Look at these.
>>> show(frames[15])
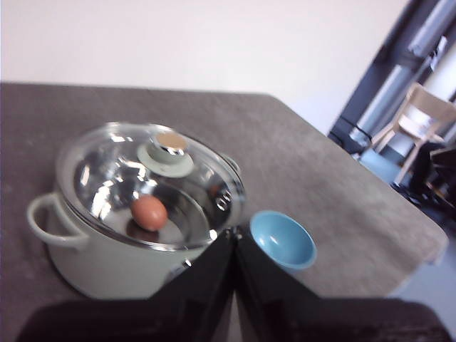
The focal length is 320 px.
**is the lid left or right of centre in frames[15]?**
left

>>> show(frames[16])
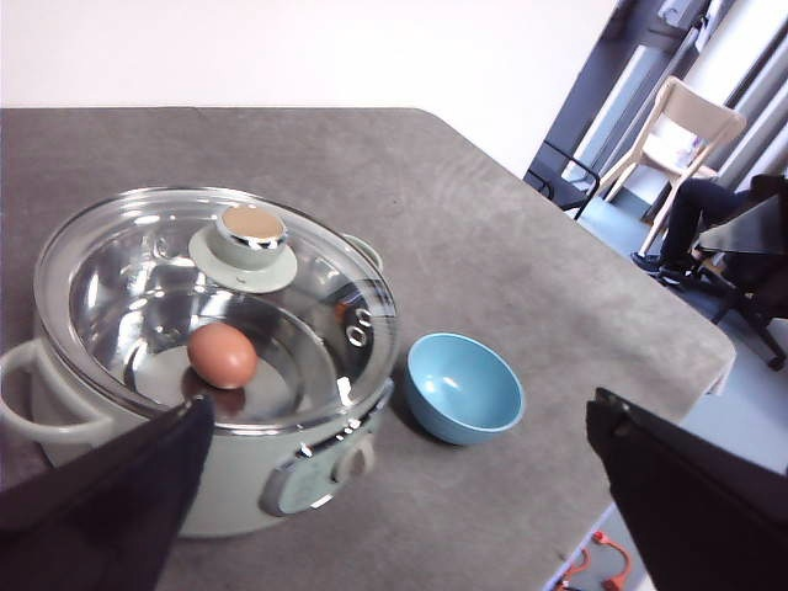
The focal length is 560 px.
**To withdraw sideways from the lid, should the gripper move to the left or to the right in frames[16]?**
right

